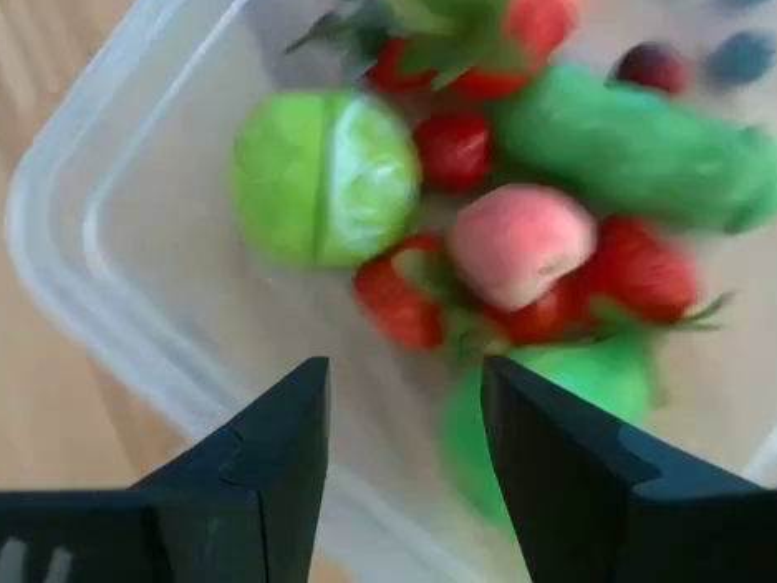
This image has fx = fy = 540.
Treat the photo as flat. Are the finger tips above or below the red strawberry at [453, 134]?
below
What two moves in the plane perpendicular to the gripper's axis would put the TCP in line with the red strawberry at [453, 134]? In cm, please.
right 1.5 cm / up 4.3 cm
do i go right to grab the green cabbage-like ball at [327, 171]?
no
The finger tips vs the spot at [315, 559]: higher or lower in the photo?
higher
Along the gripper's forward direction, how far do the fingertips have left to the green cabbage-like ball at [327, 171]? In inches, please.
1.4 in
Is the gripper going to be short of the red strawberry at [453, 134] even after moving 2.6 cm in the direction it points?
yes
